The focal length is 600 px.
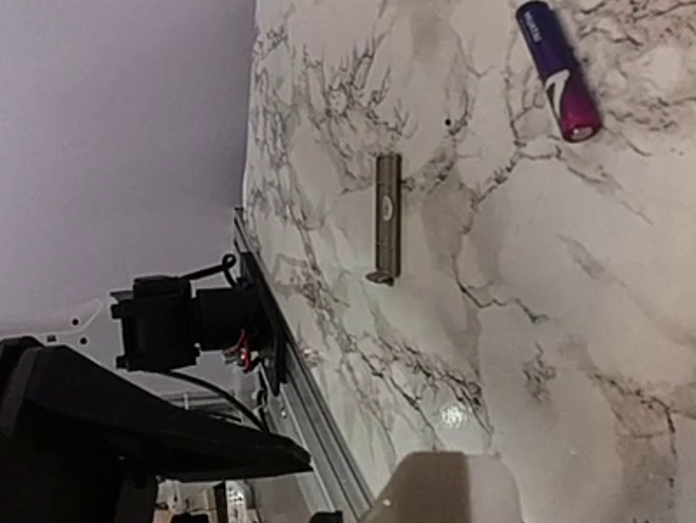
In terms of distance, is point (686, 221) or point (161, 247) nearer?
point (686, 221)

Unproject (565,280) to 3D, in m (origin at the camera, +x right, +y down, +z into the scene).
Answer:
(0.060, 0.006, 0.159)

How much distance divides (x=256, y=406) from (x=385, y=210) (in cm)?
42.7

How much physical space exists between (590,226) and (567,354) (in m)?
0.04

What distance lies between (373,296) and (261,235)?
311mm

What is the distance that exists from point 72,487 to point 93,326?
373 mm

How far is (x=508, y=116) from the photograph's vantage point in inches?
7.17

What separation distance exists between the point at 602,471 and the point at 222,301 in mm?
474

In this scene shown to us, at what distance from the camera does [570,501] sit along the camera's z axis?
0.16 metres

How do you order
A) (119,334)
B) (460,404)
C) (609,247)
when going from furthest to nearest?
(119,334) > (460,404) > (609,247)

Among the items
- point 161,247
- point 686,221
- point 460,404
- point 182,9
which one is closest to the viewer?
point 686,221

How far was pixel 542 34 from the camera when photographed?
14.8 centimetres

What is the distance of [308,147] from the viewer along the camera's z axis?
1.369ft

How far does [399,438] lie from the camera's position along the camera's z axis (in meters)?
0.28

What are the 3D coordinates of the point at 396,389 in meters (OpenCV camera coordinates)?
(0.022, 0.061, 0.282)

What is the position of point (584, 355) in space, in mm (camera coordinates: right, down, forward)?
(63, 26, 153)

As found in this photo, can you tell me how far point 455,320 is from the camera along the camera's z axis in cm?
22.3

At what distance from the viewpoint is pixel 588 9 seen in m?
0.14

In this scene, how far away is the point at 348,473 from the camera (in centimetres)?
36.5

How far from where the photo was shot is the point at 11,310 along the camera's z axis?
741mm

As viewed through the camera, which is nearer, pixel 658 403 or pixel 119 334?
pixel 658 403

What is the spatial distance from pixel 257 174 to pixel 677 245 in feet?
1.73

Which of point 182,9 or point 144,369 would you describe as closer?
point 144,369
